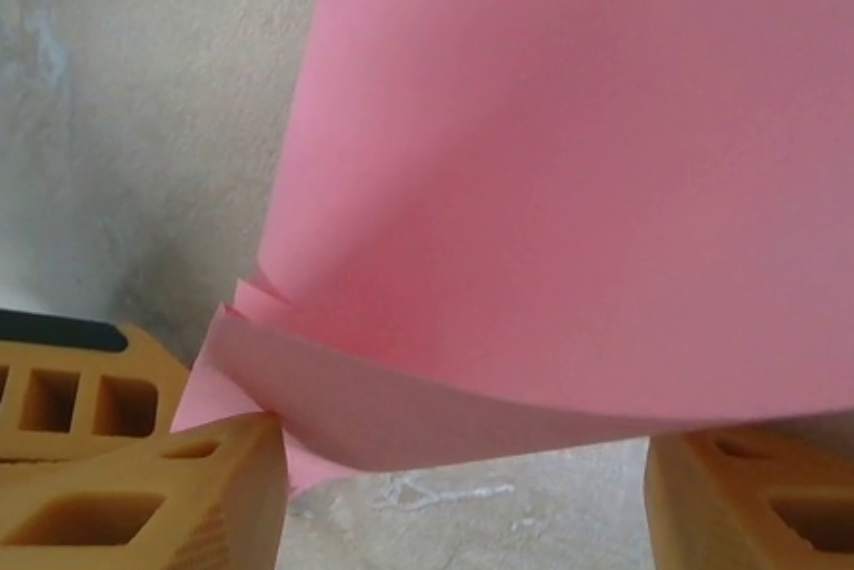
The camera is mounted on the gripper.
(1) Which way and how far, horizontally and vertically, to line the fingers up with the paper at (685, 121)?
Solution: right by 0.9 inches and up by 1.6 inches
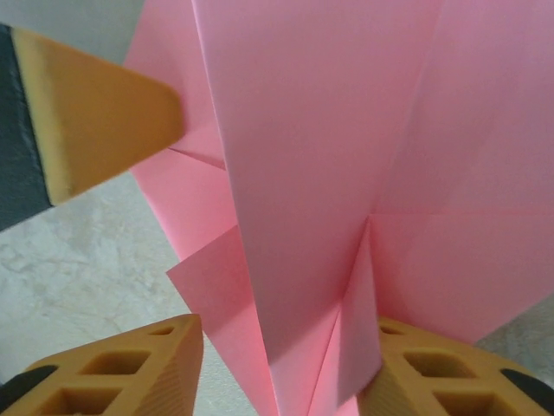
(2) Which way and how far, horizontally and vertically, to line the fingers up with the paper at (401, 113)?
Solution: right by 1.2 inches and up by 2.1 inches
